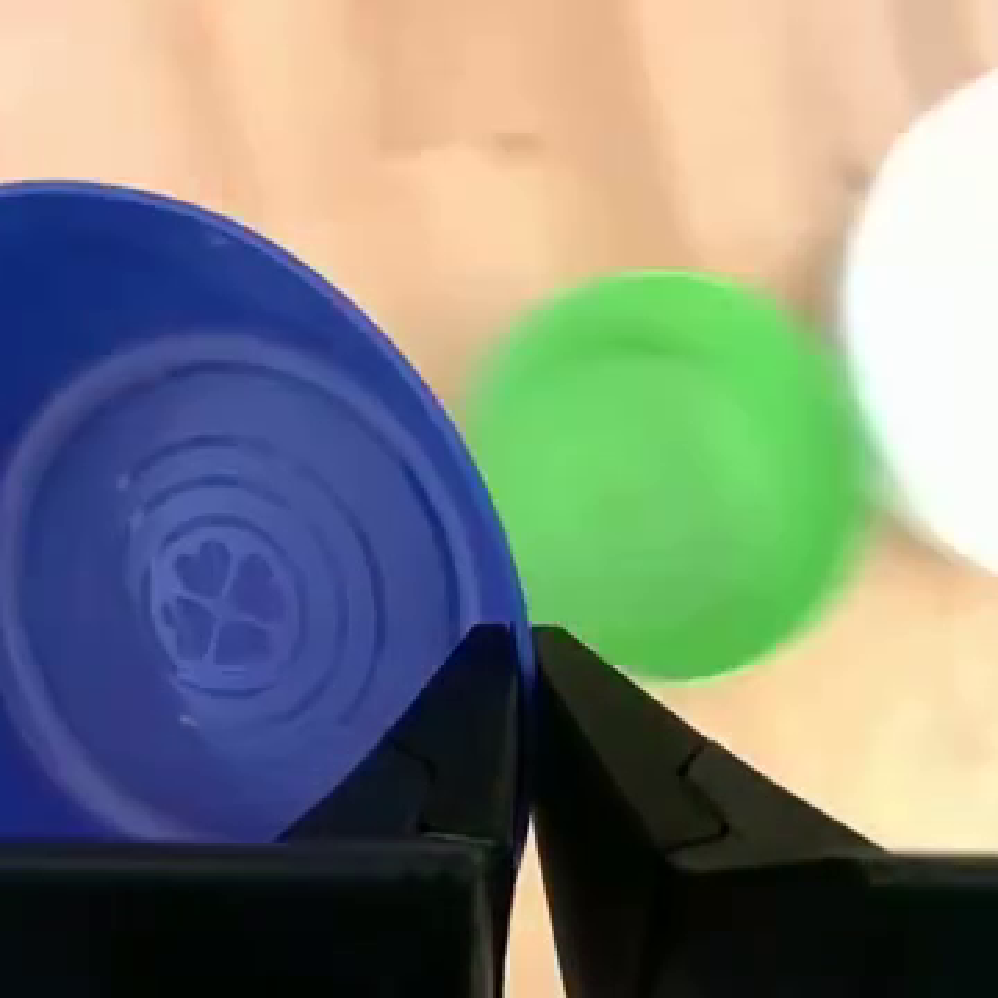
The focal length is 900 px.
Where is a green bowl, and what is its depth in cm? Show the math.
Location: (658, 417)
Opposite edges: (610, 278), (744, 663)
Size in pixels = √((744 − 610)² + (663 − 278)²) = 408 px
True size ≈ 12.9 cm
Distance from the camera = focal length × true size / size in pixels = 900 × 12.9 / 408 = 28.5 cm
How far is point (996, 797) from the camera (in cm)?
29.7
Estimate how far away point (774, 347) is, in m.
0.299
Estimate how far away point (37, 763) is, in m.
0.141
